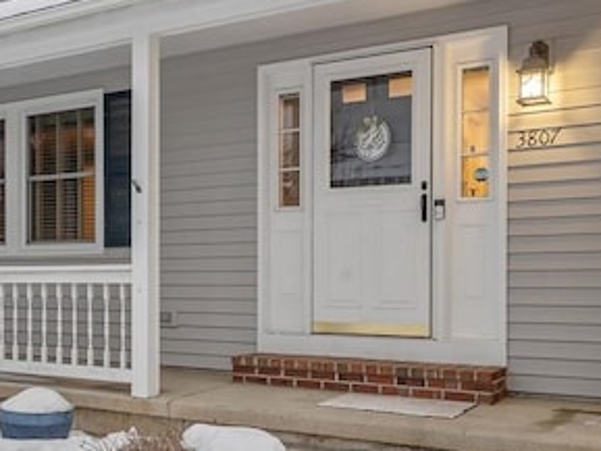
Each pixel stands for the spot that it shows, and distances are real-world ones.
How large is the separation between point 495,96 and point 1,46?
3.29m

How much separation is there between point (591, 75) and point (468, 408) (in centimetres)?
203

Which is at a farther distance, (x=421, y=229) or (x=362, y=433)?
(x=421, y=229)

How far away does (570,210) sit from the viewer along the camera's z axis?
510 centimetres

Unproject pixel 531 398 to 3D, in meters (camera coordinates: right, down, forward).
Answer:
(1.36, 1.05, 5.11)

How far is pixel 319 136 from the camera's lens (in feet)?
19.1

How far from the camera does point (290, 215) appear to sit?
589 centimetres

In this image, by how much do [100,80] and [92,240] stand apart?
4.35 feet

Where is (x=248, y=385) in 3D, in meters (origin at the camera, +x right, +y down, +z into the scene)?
(-0.35, 1.09, 5.50)

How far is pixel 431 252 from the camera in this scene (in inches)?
212

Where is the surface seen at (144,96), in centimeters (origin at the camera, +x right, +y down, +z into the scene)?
(-97, -80, 502)

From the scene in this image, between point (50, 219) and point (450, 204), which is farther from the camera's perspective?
point (50, 219)

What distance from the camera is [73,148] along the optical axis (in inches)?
269

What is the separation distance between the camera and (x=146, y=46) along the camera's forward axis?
5058 millimetres

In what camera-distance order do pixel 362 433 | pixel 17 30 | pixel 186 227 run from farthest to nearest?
pixel 186 227 > pixel 17 30 > pixel 362 433

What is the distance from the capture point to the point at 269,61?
6005mm

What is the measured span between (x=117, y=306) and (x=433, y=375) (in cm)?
267

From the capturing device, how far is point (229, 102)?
6.16m

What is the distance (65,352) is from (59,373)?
1.10 m

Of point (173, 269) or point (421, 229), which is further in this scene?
point (173, 269)

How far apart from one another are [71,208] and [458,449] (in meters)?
4.01

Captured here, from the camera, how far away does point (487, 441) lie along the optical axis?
4.08 metres

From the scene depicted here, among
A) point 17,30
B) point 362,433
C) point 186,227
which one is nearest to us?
point 362,433
